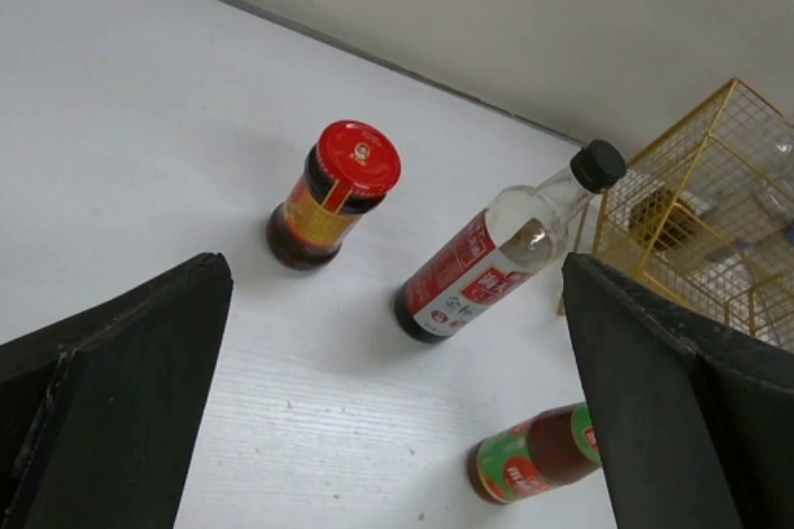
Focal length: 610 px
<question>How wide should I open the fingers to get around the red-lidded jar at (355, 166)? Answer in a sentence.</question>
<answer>It measures about 0.051 m.</answer>
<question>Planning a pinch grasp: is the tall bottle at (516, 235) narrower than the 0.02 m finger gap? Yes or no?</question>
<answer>no</answer>
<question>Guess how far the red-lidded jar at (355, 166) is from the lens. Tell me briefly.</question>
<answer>Close to 0.435 m.</answer>
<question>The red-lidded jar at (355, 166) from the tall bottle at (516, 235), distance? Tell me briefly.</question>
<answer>About 0.125 m.</answer>
